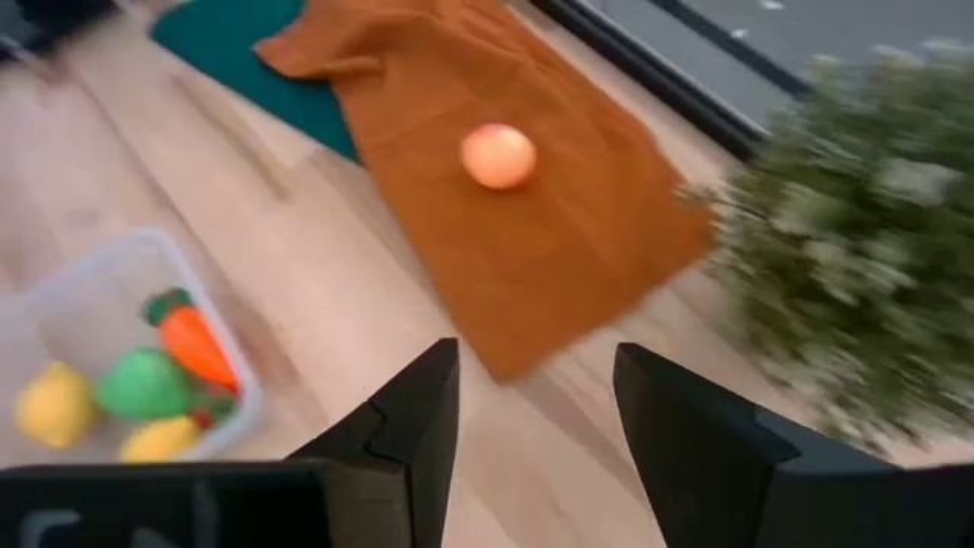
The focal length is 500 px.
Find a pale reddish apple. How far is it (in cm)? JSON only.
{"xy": [498, 156], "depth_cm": 38.2}
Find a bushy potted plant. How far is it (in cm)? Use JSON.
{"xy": [868, 261], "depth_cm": 19.9}
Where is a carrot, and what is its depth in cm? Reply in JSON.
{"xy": [200, 349], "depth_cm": 34.3}
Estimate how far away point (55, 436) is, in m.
0.323
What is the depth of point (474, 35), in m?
0.473
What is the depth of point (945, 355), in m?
0.205
